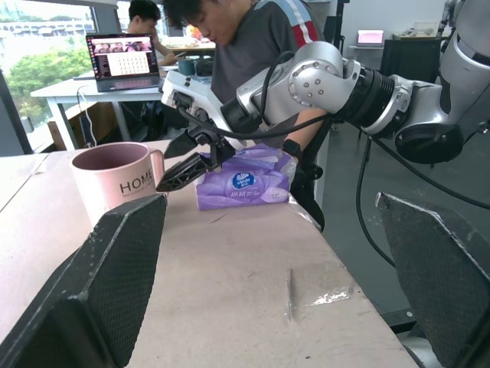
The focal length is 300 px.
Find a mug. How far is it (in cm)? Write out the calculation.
Location: (116, 174)
Edge pixels: (80, 191), (163, 160)
Apparent size = sqrt((163 - 80)^2 + (191 - 160)^2) = 89 px
True size ≈ 9.3 cm
Distance = focal length * true size / apparent size = 300 * 9.3 / 89 = 31.3 cm
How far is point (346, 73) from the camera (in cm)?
31.3
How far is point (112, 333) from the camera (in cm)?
6.4
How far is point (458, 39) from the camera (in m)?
0.252
